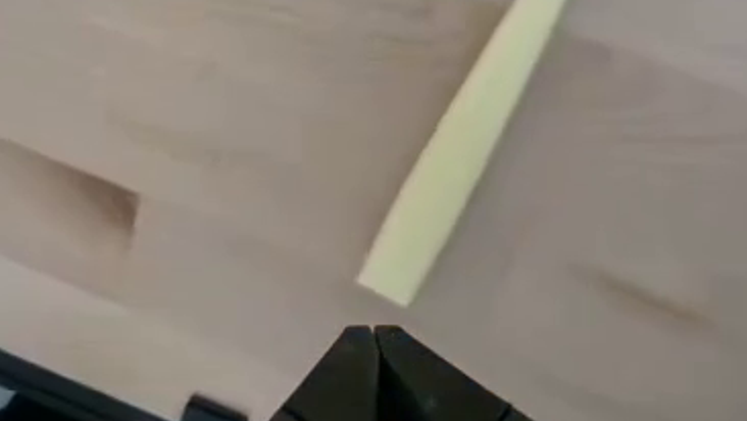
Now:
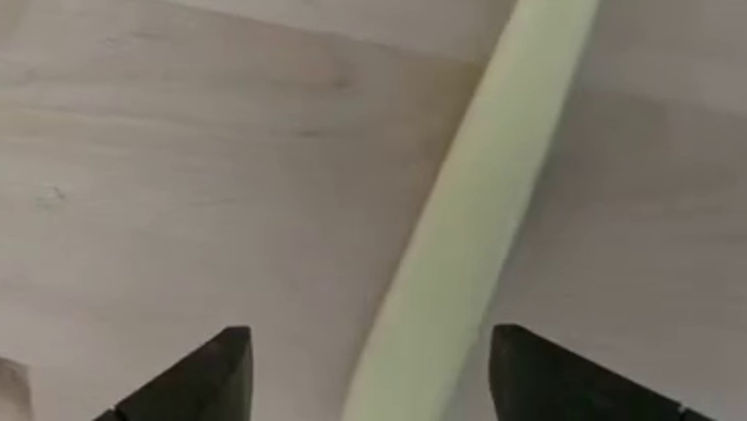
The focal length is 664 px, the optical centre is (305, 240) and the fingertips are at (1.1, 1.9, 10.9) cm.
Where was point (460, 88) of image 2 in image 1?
[489, 21]
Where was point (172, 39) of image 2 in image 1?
out of view
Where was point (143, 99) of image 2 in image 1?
[290, 2]
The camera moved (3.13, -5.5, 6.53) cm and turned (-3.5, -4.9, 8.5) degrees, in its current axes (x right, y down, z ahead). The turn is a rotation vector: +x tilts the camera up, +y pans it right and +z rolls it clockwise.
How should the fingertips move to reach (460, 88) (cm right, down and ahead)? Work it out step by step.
Same point in image 1: (489, 21)
Lens distortion: small
Without the rotation = (489, 21) rotated by (3.5, 4.9, -8.5) degrees = (517, -62)
Disparity in y = -62 − 88 = -150 px
Pixels from centre = -62 − 240 = -302 px
Depth = (focal length × move down − pixels from centre × move ahead) / disparity = (664 × (-5.5) − (-302) × 6.53) / (-150) = (-3652 − (-1972.06)) / (-150) = -1679.94 / (-150) = 11.2 cm
Right of the camera = (x − centre x) × depth / focal length = (460 − 305) × 11.2 / 664 = 2.6 cm
Down from the camera = (y − centre y) × depth / focal length = (88 − 240) × 11.2 / 664 = -2.6 cm
Offset = (right, down, depth) − fingertips = (2.6, -2.6, 11.2) − (1.1, 1.9, 10.9) = (1.5, -4.5, 0.3) cm
If I closed now, would that point be between the fingertips? no
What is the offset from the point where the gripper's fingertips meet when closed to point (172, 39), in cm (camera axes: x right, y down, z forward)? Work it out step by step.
Same point in image 1: out of view, so can't triangulate
Estimated depth ≈ 11.8 cm
Right of the camera = (x − centre x) × depth / focal length = (172 − 305) × 11.8 / 664 = -2.4 cm
Down from the camera = (y − centre y) × depth / focal length = (39 − 240) × 11.8 / 664 = -3.6 cm
Offset = (right, down, depth) − fingertips = (-2.4, -3.6, 11.8) − (1.1, 1.9, 10.9) = (-3.5, -5.5, 0.9) cm
If I closed now, would that point be between the fingertips? no
